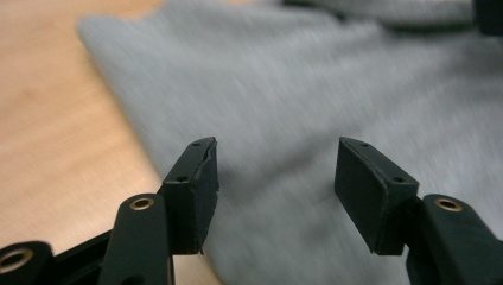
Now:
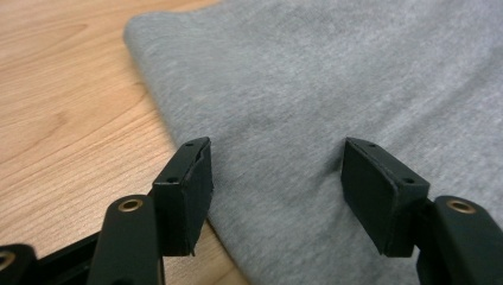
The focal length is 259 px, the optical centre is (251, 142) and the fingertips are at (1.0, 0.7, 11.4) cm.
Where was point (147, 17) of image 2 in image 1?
[95, 22]
